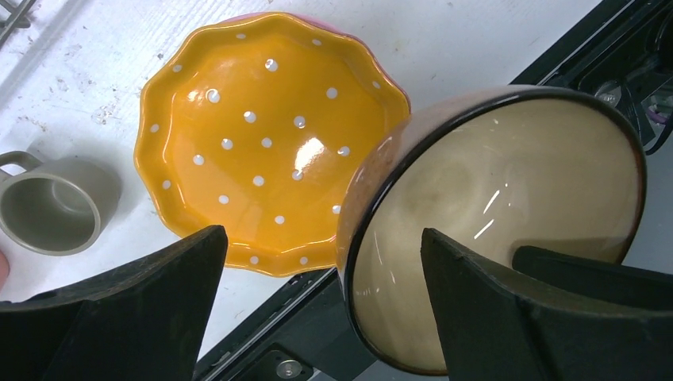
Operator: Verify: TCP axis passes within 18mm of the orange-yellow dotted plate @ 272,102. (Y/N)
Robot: N.
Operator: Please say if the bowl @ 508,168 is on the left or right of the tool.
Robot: Right.
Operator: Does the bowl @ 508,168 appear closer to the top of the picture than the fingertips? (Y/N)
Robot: Y.
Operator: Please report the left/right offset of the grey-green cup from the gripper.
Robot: 223mm to the left.
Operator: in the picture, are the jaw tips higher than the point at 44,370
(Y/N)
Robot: Y.
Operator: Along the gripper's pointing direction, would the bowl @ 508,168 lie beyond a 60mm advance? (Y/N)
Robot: N.
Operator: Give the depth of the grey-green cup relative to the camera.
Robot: Roughly 280mm.
